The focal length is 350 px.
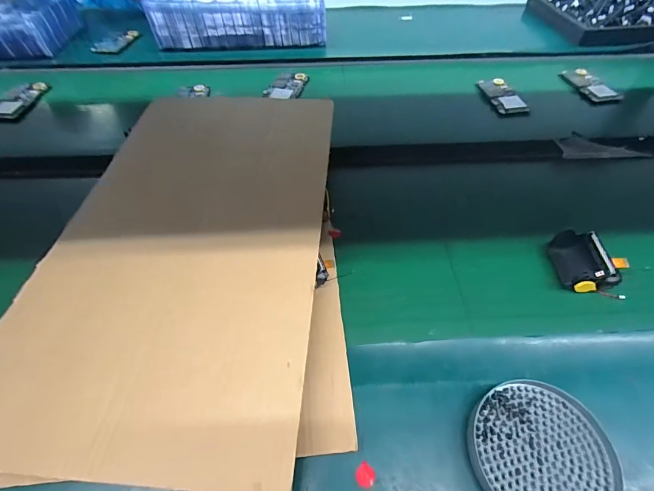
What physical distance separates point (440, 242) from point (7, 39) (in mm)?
890

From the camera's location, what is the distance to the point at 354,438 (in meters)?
0.303

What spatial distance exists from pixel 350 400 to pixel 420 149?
0.423 metres

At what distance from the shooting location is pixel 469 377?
343 mm

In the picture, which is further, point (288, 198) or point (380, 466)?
point (288, 198)

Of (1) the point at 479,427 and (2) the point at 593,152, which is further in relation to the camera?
(2) the point at 593,152

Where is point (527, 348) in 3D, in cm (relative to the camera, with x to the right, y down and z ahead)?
(20.7, 10.7, 35.9)

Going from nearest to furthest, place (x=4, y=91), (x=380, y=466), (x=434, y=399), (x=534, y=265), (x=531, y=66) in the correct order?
1. (x=380, y=466)
2. (x=434, y=399)
3. (x=534, y=265)
4. (x=4, y=91)
5. (x=531, y=66)

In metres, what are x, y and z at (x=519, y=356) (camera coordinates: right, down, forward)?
(0.197, 0.113, 0.355)

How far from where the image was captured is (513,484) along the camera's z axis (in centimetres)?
28.3

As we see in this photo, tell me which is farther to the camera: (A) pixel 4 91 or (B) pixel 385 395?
(A) pixel 4 91

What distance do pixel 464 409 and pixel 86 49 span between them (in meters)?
0.963

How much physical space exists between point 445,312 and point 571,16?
882mm

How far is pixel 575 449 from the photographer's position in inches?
11.67

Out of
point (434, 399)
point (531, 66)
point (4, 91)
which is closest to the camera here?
point (434, 399)

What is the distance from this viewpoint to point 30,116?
60.6 cm

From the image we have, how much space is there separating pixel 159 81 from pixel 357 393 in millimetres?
693

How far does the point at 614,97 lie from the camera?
0.654 meters

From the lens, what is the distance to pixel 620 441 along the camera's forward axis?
1.015 feet

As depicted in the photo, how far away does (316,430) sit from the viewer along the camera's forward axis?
303 millimetres

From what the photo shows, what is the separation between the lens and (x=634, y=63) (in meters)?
0.816

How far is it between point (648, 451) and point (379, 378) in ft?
0.786

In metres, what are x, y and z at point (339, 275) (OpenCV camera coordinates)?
(0.015, 0.036, 0.420)
